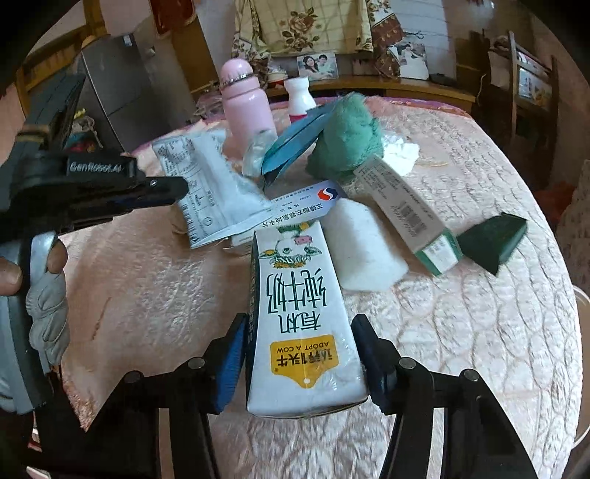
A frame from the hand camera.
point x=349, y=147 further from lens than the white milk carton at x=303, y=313 yes
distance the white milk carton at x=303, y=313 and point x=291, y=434 about 7.8 cm
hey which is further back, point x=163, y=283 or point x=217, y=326 point x=163, y=283
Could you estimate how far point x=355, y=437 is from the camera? about 9.7 cm
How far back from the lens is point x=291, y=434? about 10.5 cm
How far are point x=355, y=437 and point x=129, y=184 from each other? about 20.6 cm
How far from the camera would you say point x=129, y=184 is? about 11.2 cm
